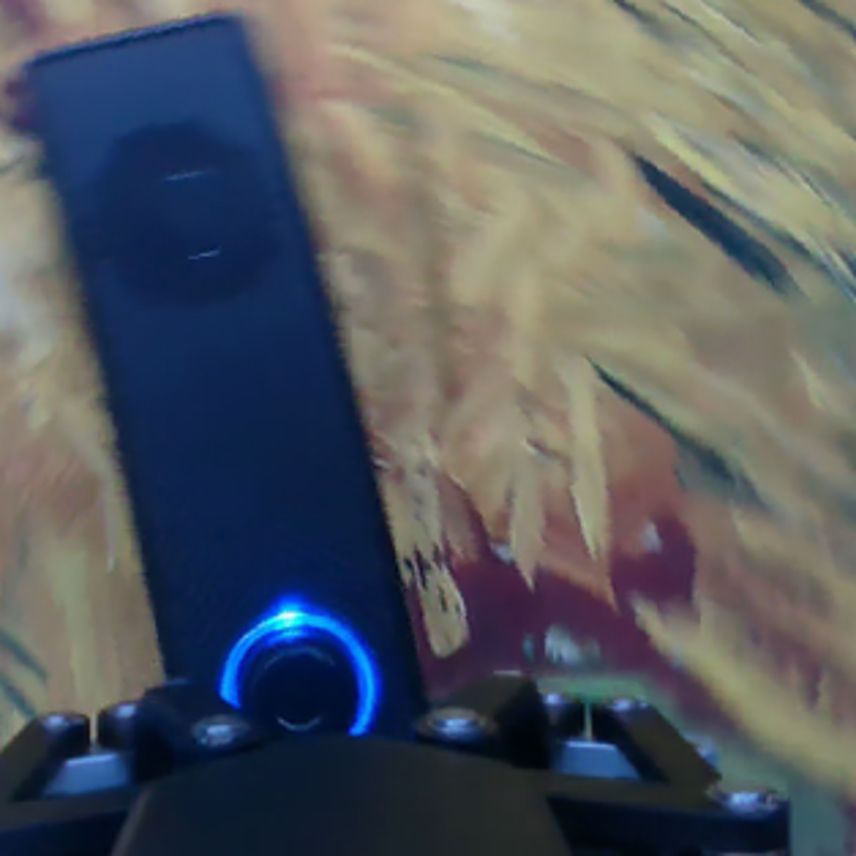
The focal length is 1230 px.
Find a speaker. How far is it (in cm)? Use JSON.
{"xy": [276, 587], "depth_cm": 28.3}
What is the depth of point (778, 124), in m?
0.361
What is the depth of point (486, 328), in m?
0.347
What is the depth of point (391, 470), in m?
0.342
